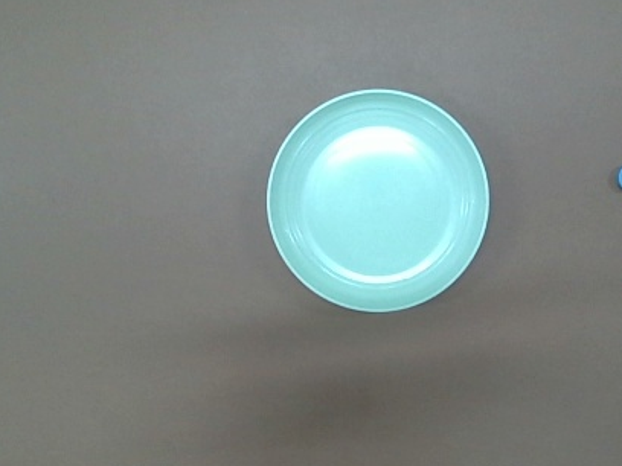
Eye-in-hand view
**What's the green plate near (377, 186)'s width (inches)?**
7.8 inches

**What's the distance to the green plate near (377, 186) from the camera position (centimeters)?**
54.4 centimeters

